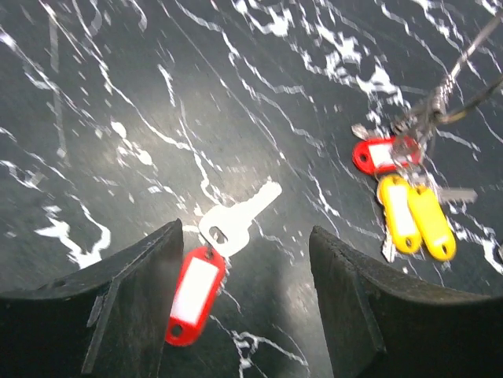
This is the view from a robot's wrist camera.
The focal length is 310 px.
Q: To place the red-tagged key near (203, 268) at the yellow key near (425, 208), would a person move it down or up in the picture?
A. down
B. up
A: B. up
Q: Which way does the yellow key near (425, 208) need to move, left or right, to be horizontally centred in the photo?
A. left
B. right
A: A. left
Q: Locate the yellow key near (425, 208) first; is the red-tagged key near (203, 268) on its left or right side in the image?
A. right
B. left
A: B. left
